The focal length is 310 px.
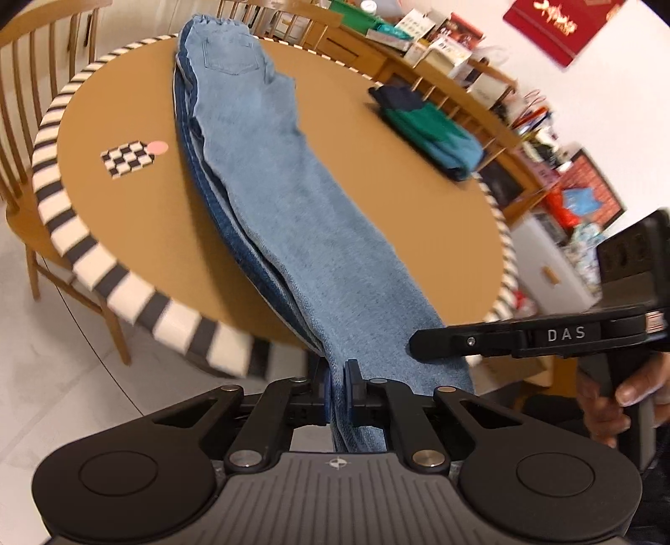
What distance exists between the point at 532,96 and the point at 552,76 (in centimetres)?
17.5

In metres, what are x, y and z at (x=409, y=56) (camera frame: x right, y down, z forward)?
(0.273, -0.910, 0.948)

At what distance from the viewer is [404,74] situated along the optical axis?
39.87 inches

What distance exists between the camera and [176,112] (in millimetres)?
316

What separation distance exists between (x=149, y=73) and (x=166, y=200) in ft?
1.039

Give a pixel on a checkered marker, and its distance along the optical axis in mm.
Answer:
(132, 158), 255 mm

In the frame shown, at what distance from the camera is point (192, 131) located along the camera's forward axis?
28.0 cm

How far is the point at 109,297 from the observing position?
0.608ft

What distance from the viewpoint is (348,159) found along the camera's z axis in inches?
17.04

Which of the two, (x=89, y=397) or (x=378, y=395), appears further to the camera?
(x=89, y=397)

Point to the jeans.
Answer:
(268, 176)

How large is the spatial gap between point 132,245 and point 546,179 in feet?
4.032

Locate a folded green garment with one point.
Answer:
(431, 130)

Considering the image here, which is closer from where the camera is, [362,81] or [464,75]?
[362,81]

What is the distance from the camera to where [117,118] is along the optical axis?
0.271 m

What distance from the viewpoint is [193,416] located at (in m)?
0.074

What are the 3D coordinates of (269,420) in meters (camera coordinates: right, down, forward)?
(-0.017, 0.033, 0.073)

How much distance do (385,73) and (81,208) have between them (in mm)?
1237

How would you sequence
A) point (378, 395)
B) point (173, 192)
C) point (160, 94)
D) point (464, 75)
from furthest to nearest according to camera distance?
point (464, 75) > point (160, 94) > point (173, 192) > point (378, 395)

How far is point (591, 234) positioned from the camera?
1.112 m

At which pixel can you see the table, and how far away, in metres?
[126, 289], 0.196 metres
